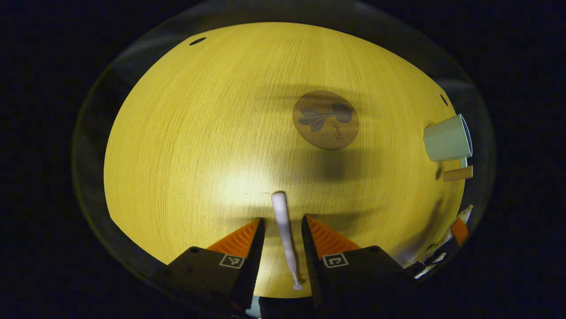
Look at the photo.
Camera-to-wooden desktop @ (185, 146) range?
6.9 in
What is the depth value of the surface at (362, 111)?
7.4 in
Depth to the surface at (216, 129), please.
7.0 in
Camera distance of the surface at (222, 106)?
7.1 in
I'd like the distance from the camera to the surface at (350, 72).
7.6 in
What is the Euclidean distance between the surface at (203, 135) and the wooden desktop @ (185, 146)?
1.4 in
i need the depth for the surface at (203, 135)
7.0 in
